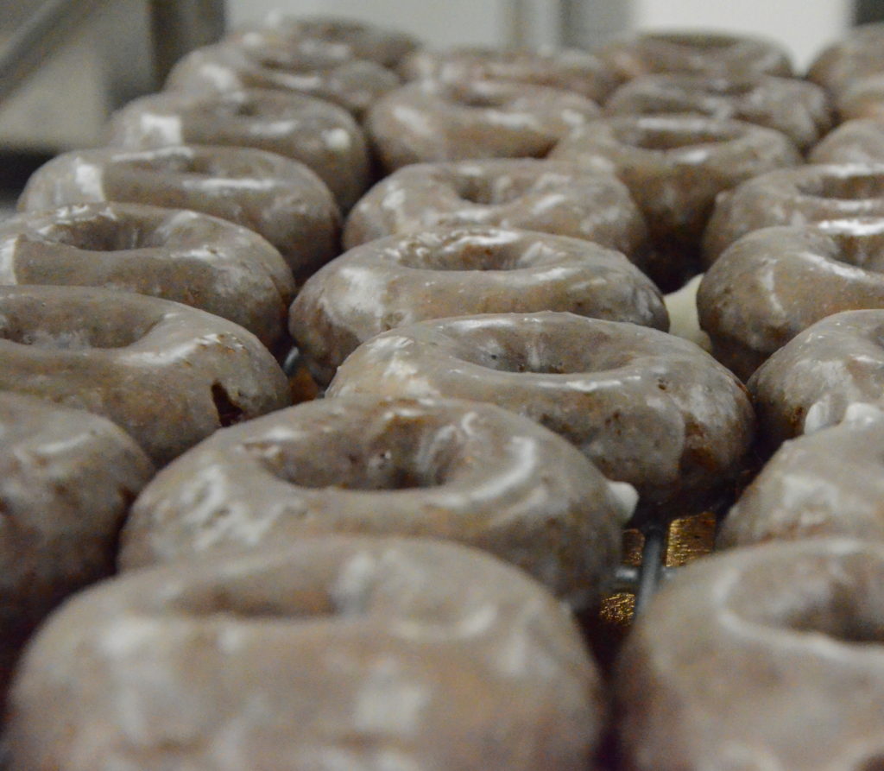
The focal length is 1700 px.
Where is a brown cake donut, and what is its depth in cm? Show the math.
Pixel: (392, 487)
Edge pixels: (154, 480), (632, 498)
Size in the image = √((632 − 154)² + (498 − 480)²) = 478 px
Real size ≈ 8.0 cm
Distance from the camera = focal length × real size / size in the image = 1700 × 8.0 / 478 = 28.5 cm
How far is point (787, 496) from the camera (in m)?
0.293
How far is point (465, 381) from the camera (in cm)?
32.2
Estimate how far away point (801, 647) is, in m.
0.238
